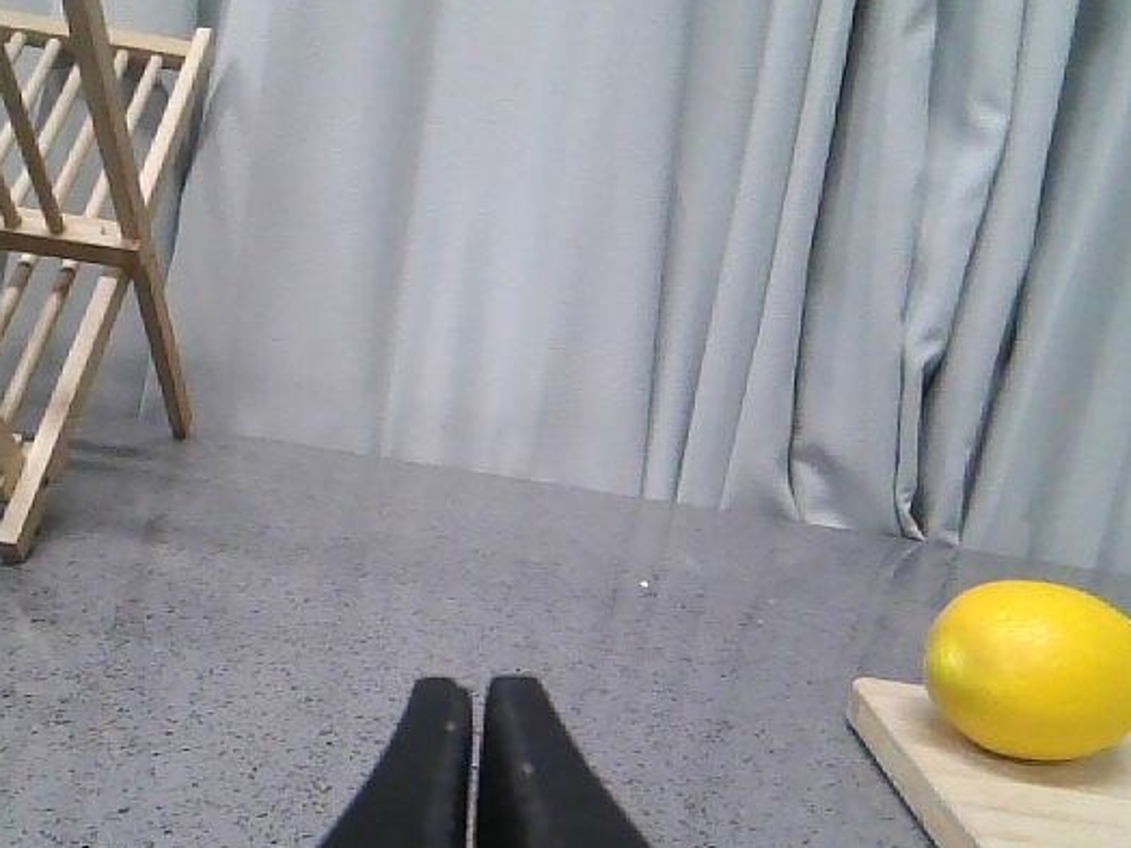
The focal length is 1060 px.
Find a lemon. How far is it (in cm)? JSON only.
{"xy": [1037, 667], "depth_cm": 36.9}
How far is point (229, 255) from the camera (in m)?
0.76
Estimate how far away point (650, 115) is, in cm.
73.0
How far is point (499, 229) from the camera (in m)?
0.77
